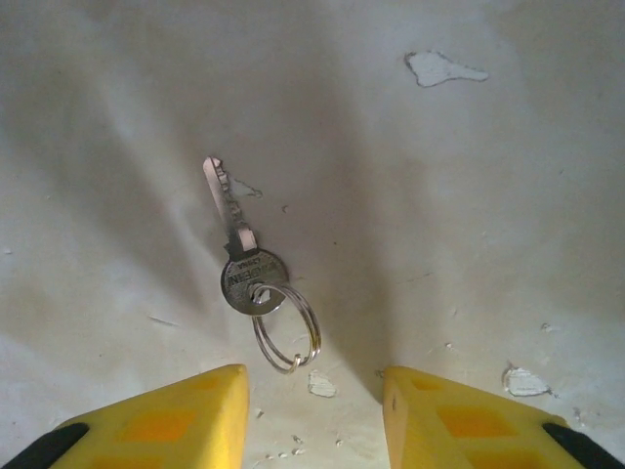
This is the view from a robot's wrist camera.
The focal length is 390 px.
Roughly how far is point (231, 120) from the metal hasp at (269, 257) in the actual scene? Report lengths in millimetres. I can't spot any metal hasp.
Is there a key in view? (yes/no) Yes
